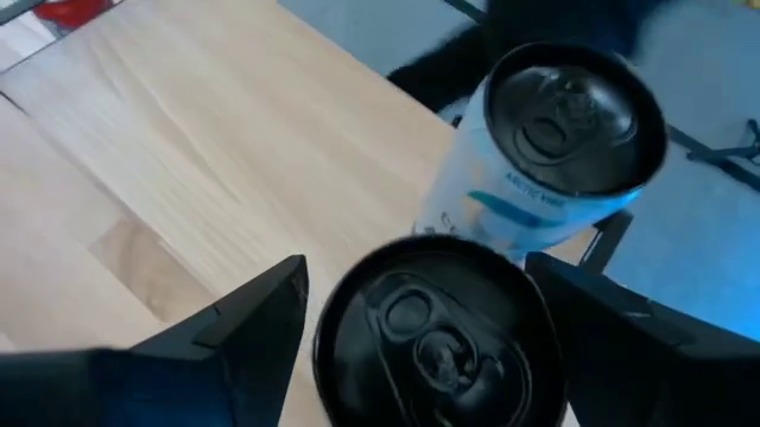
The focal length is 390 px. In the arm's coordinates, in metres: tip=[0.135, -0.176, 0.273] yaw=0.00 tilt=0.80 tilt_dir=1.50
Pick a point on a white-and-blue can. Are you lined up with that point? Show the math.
White-and-blue can: at (558, 141)
Where the gripper would land if it went straight down: (417, 279)
Gap right in the image: about 0.037 m
Gap up in the image: about 0.033 m
Image right, in the arm's axes = (cos(yaw), sin(yaw)) = (cos(0.00), sin(0.00)) = (1.000, 0.000)
Image up, in the arm's axes = (-sin(yaw), cos(yaw)) = (0.000, 1.000)
Move = gap right * image right + gap up * image up = 0.037 * (1.000, 0.000) + 0.033 * (0.000, 1.000) = (0.037, 0.033) m
New position = tip + move = (0.135, -0.176) + (0.037, 0.033) = (0.172, -0.143) m
Distance to move = sqrt(0.037^2 + 0.033^2) = 0.050 m
Lined up (within 0.02 m)? 0.050 >= 0.02, so no
